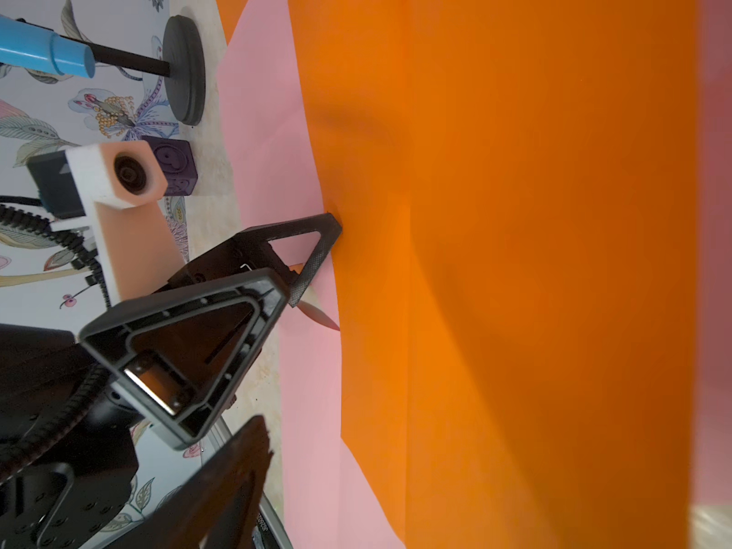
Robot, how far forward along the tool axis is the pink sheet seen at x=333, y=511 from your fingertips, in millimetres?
93
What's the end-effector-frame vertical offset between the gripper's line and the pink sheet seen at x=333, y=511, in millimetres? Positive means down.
+226
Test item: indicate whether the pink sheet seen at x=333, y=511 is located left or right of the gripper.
left
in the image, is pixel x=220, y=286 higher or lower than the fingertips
higher
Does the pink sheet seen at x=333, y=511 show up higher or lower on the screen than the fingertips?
lower
